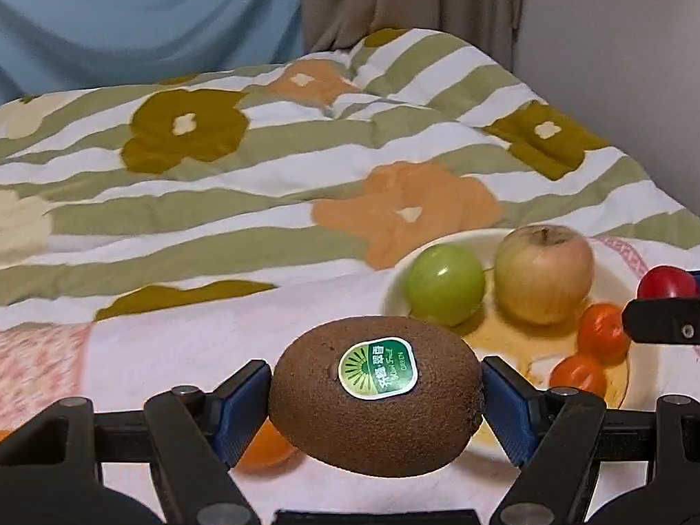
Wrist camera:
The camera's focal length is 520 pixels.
Does the stickered kiwi measure less than 28 millimetres from side to side? (Y/N)
=> N
Estimate how far from the lens the white bowl is.
=> 306 millimetres
Camera-to-stickered kiwi range?
=> 132 millimetres
